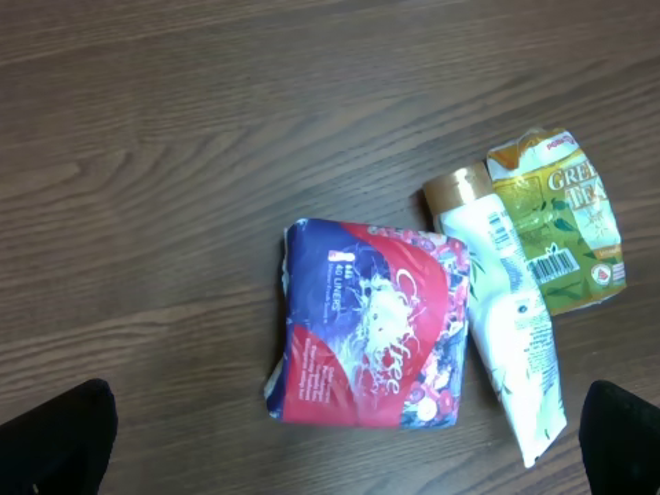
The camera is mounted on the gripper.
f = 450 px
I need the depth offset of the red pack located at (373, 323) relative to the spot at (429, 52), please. -9.3 centimeters
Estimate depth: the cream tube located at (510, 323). 31.0 centimeters
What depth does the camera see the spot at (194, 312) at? 33.6 centimeters
